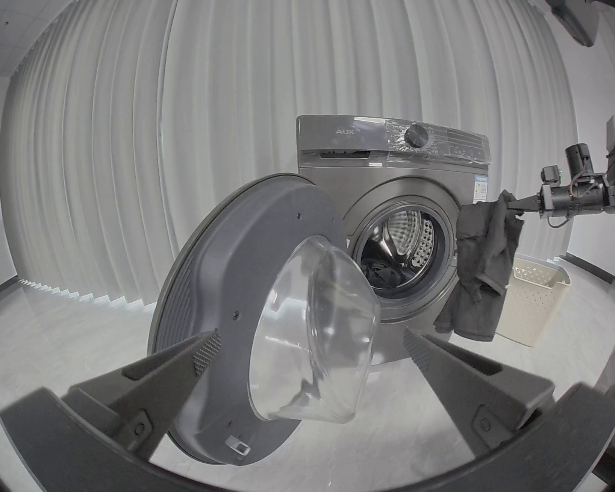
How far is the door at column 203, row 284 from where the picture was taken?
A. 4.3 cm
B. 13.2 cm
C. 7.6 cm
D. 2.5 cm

B. 13.2 cm

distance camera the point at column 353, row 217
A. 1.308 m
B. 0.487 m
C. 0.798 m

B. 0.487 m

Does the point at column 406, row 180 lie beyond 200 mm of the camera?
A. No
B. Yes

B. Yes

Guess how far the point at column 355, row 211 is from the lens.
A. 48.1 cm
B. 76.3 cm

A. 48.1 cm

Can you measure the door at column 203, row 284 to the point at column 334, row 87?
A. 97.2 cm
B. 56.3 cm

A. 97.2 cm

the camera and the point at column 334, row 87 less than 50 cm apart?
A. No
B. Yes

A. No

